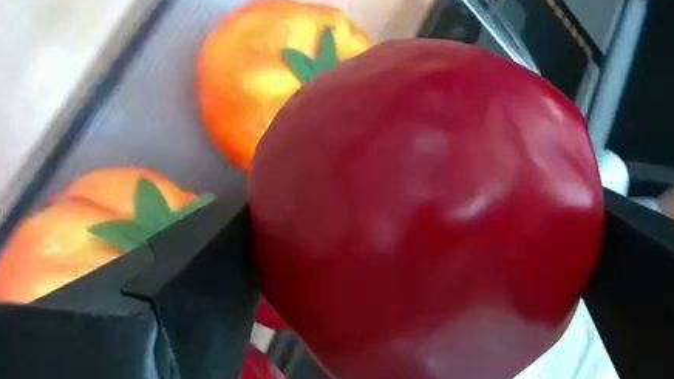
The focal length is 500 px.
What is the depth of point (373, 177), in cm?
6.9
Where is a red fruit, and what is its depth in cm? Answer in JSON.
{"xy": [428, 206], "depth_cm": 6.7}
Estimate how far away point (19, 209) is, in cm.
18.8
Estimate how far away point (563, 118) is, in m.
0.077
